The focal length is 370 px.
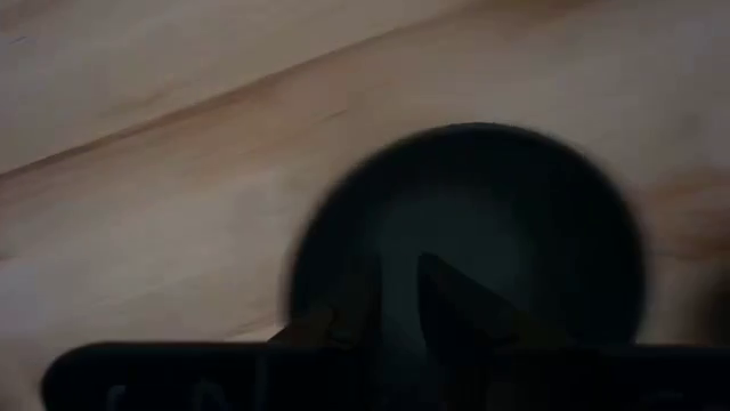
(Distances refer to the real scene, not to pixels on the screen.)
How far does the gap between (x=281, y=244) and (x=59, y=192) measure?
5.15 inches

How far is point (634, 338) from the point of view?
0.517 ft

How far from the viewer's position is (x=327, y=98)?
0.20 metres

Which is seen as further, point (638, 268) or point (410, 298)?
point (410, 298)

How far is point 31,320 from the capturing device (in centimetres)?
23.4

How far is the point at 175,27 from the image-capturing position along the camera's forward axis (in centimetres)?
19.0

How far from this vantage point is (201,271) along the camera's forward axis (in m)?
0.23

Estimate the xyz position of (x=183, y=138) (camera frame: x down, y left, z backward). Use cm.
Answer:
(-3.9, 10.3, -20.4)

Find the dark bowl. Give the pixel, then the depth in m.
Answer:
(479,228), 0.209 m

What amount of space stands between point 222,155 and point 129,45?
0.07 meters

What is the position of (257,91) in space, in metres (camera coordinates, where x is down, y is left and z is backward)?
(-0.063, 0.059, -0.198)

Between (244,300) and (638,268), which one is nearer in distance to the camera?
(638,268)

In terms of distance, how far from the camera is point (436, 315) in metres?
0.09

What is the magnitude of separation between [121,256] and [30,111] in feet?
0.30

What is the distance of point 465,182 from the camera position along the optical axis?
0.661 feet

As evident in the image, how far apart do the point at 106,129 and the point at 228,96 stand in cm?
7.2

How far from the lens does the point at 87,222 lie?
0.710 feet
